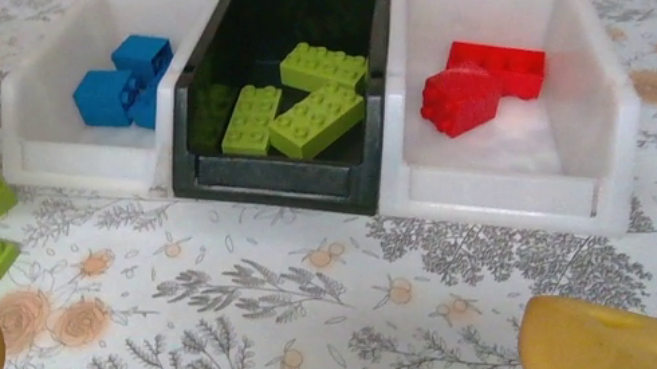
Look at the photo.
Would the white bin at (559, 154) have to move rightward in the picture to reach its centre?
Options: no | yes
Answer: no
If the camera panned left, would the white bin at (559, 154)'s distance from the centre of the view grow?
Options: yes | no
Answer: yes
